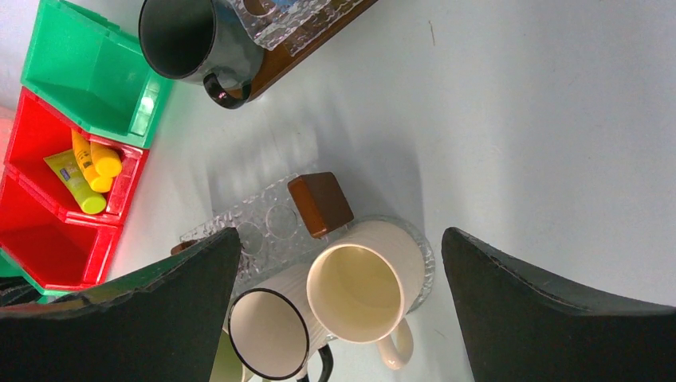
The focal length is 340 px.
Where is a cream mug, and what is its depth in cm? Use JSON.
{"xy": [367, 270], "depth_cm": 38.0}
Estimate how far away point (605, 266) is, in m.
0.30
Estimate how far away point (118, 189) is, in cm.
45.7
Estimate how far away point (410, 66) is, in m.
0.34
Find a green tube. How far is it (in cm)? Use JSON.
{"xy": [62, 163], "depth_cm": 49.1}
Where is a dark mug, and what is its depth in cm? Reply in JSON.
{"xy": [198, 47], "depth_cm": 37.2}
